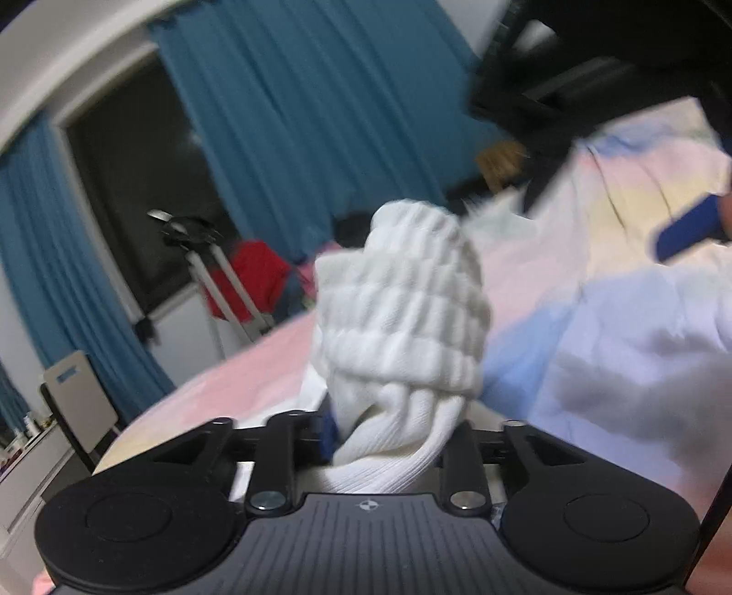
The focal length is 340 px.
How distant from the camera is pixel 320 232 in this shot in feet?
5.138

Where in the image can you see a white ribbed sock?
(403, 316)

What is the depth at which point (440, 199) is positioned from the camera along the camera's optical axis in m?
1.524

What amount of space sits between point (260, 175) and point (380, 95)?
68.9cm

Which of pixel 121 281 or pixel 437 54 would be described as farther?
pixel 121 281

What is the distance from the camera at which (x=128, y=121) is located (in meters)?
1.365

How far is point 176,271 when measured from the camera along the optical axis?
65.30 inches

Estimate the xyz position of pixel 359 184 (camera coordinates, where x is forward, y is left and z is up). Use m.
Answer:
(1.524, 0.049, 0.637)

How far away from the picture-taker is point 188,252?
3.533 feet

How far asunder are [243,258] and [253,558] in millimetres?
1344

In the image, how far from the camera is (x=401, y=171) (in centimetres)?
150.9

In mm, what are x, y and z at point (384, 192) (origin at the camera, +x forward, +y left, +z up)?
(1543, -68, 604)

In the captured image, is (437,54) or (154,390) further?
(154,390)

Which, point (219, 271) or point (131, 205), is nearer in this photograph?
point (219, 271)

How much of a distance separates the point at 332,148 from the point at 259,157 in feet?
1.156

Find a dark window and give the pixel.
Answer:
[137,192]

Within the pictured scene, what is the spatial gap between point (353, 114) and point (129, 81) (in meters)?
1.471

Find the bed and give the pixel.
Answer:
[595,321]

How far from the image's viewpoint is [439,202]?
1528 millimetres

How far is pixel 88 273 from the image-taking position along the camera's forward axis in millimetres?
1407
